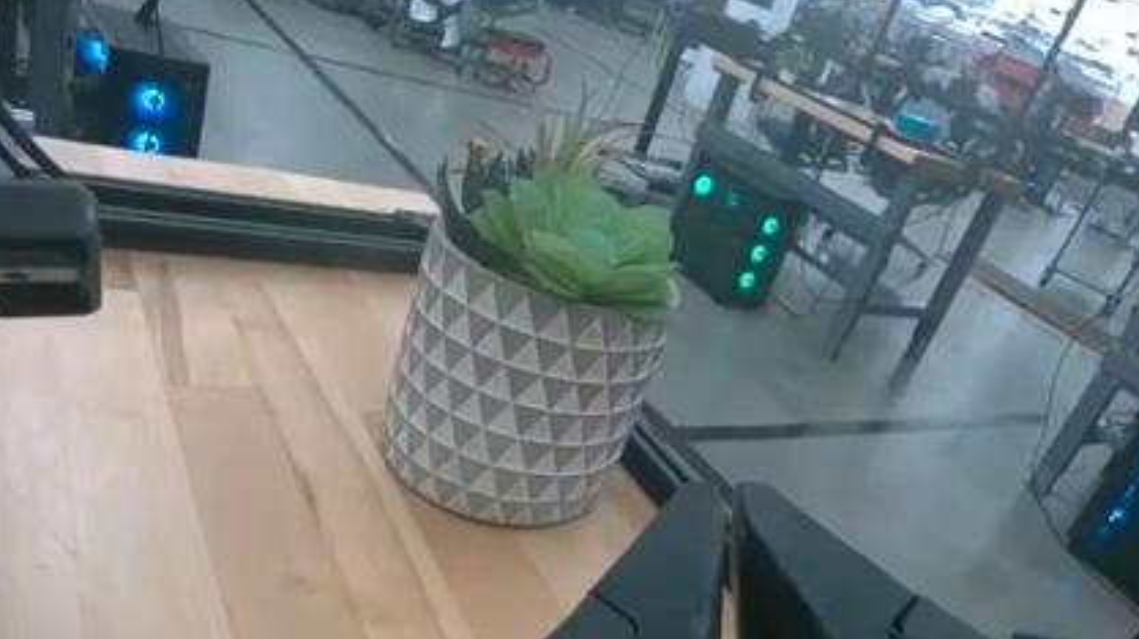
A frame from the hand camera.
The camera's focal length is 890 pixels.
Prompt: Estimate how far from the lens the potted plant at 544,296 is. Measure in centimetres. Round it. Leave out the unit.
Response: 40

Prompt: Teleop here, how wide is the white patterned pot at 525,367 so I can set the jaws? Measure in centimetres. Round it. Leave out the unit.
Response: 12

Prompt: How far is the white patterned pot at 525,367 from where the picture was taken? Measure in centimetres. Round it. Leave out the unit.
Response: 41

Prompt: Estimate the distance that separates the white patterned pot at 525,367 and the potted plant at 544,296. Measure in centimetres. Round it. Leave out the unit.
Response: 4

